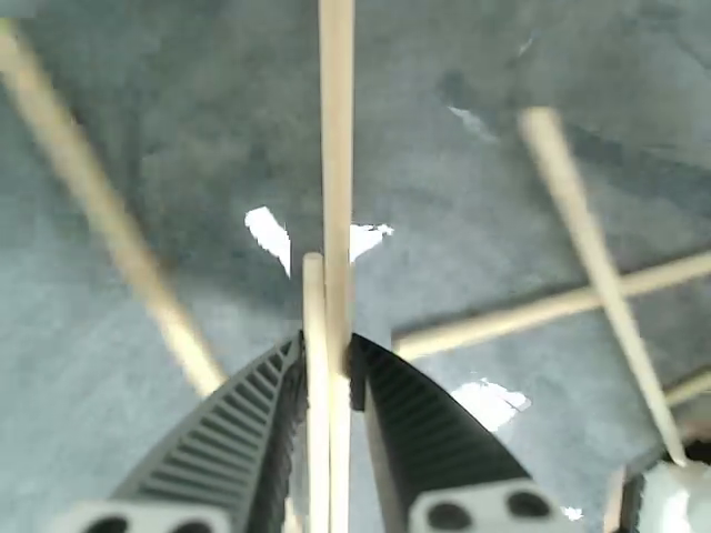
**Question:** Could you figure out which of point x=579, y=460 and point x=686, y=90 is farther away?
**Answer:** Point x=579, y=460.

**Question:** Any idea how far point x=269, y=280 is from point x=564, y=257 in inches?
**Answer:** Approximately 3.2 inches.

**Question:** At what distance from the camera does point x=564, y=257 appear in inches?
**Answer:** Approximately 5.5 inches.

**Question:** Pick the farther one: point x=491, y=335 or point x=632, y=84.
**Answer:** Point x=491, y=335.

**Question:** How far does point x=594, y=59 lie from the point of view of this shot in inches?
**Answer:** Approximately 4.4 inches.

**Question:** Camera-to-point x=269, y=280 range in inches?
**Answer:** Approximately 4.8 inches.

